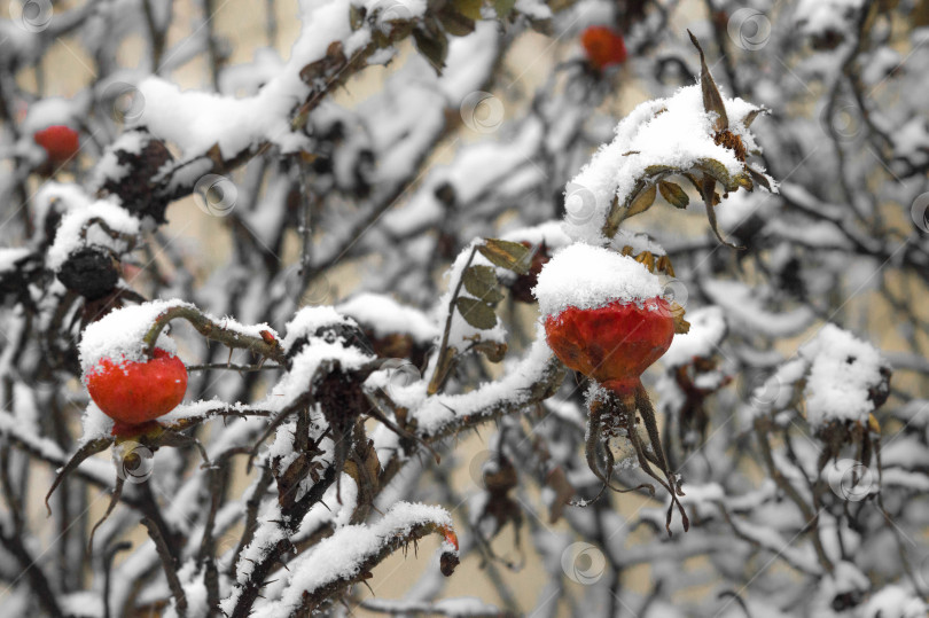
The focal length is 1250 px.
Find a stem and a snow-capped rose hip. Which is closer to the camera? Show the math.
Stem: pixel (444, 346), depth ≈ 24.2 cm
Snow-capped rose hip: pixel (610, 349), depth ≈ 21.9 cm
Compare the depths: 21.9 < 24.2
Answer: snow-capped rose hip
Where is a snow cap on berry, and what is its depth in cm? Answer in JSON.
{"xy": [592, 280], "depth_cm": 21.9}
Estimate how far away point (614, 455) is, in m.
0.239
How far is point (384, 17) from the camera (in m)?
0.298
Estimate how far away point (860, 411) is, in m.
0.297
